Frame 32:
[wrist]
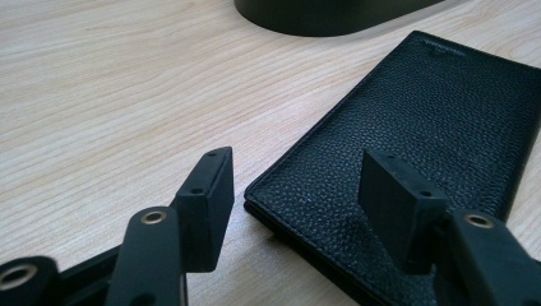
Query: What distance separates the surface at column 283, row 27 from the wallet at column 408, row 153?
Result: 15.2cm
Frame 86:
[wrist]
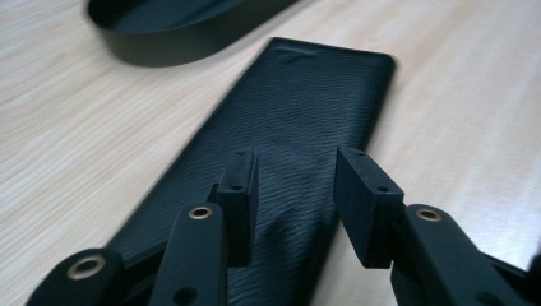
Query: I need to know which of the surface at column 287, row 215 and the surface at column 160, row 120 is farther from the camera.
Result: the surface at column 160, row 120
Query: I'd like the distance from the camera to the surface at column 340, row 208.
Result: 9.8cm
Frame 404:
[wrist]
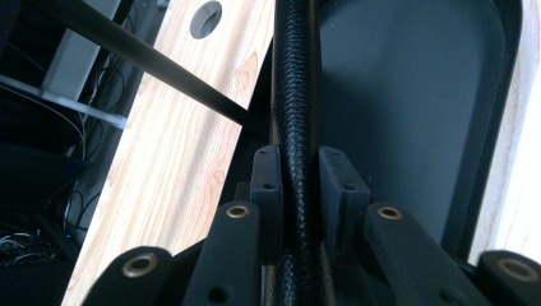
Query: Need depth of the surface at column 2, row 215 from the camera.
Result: 133.9cm
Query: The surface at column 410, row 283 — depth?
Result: 4.9cm
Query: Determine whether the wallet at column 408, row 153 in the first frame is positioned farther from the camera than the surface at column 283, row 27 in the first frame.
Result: nope
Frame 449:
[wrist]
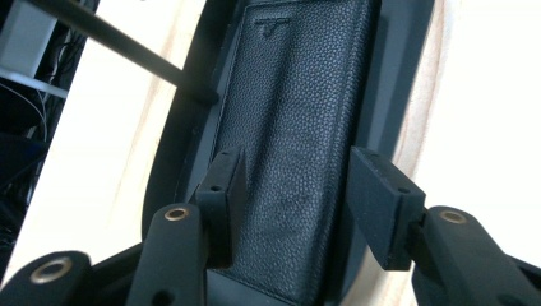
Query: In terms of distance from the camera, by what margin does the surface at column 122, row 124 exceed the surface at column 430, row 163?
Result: 12.0cm
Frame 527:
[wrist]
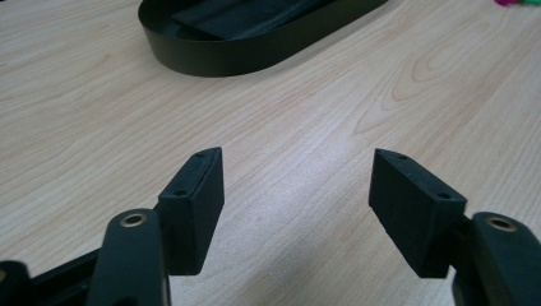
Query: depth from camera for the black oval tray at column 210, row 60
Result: 21.2cm
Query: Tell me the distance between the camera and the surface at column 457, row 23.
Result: 26.4cm
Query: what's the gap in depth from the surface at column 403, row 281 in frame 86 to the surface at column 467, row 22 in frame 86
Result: 16.1cm
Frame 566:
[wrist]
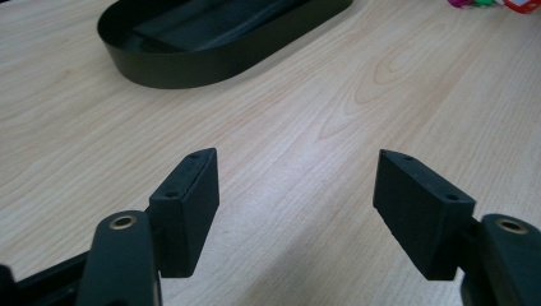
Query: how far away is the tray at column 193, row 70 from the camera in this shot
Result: 21.0cm
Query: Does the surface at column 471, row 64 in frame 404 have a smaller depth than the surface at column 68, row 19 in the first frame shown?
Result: yep
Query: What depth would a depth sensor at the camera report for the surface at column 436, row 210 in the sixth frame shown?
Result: 6.9cm
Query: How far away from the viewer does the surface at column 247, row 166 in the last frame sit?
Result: 16.9cm
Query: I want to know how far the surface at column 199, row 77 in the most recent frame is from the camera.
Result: 21.6cm
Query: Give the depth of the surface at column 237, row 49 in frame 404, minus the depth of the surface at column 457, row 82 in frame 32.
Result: 11.5cm
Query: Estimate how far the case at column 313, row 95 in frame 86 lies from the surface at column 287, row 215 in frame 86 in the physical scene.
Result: 7.9cm
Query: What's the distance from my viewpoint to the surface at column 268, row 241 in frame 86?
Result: 11.6cm
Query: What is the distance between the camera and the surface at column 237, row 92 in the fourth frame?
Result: 20.1cm
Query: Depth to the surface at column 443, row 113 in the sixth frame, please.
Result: 19.0cm
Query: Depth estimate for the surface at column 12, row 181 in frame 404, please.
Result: 122.5cm
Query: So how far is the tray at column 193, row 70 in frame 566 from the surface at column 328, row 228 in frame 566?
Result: 15.1cm
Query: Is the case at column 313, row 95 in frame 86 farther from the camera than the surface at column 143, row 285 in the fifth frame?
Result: yep
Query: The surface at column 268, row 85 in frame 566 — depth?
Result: 22.0cm
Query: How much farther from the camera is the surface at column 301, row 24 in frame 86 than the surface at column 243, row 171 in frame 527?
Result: 8.6cm
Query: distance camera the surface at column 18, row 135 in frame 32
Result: 15.9cm
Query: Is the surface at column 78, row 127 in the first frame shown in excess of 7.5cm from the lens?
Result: yep
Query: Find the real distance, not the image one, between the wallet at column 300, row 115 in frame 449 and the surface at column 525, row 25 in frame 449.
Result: 12.7cm
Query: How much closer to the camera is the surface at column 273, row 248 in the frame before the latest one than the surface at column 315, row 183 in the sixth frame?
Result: 2.5cm
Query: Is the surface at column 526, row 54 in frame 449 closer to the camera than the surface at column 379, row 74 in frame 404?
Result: yep
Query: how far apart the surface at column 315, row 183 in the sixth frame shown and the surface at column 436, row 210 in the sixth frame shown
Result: 9.1cm
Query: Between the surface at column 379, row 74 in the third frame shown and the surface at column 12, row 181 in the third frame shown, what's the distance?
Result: 161.3cm
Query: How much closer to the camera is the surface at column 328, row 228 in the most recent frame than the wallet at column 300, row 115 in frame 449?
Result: 3.0cm
